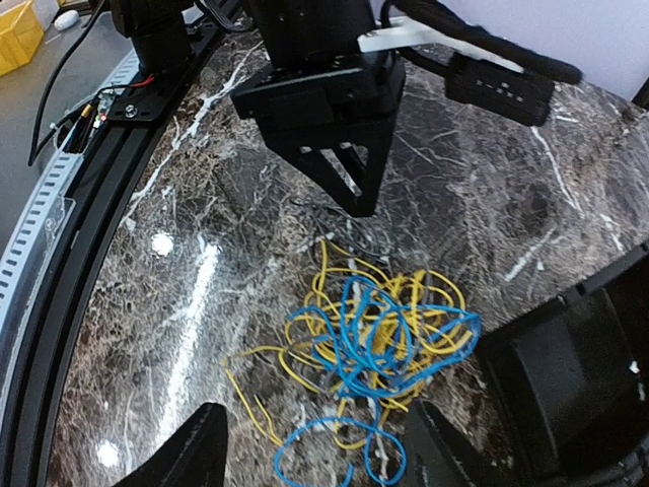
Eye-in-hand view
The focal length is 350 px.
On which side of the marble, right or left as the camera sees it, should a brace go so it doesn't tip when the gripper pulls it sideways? Left
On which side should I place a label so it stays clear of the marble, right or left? Left
